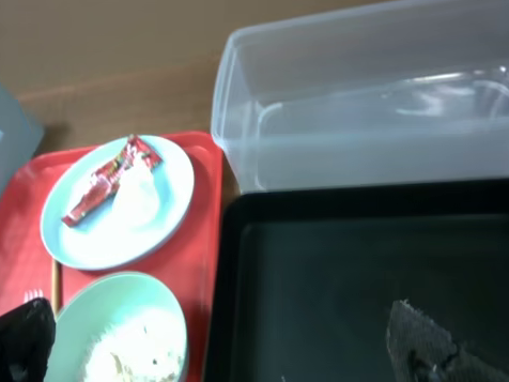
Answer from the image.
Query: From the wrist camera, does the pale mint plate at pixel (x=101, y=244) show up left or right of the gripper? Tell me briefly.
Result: Confirmed: left.
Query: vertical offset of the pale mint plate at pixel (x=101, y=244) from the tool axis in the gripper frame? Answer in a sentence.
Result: Move the gripper 0.14m down.
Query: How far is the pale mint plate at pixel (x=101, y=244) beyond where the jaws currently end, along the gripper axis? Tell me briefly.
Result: 0.25m in the pointing direction.
